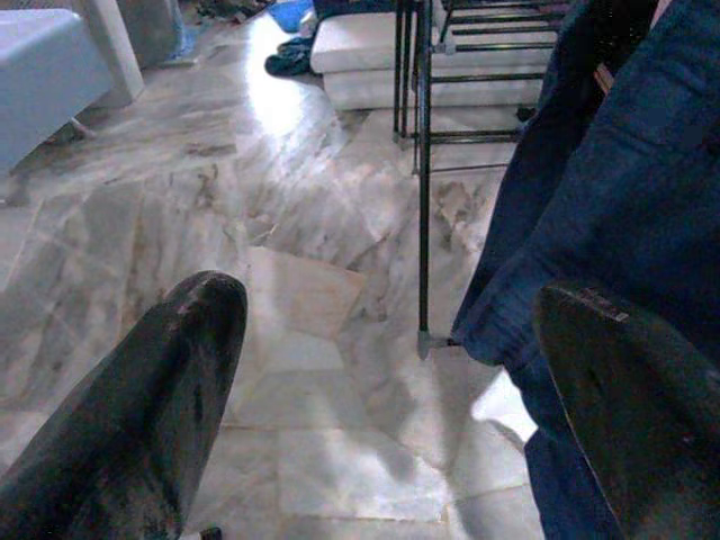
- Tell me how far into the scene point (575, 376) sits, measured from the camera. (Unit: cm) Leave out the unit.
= 8.5
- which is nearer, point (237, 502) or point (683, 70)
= point (683, 70)
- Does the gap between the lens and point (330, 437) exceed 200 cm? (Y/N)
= N
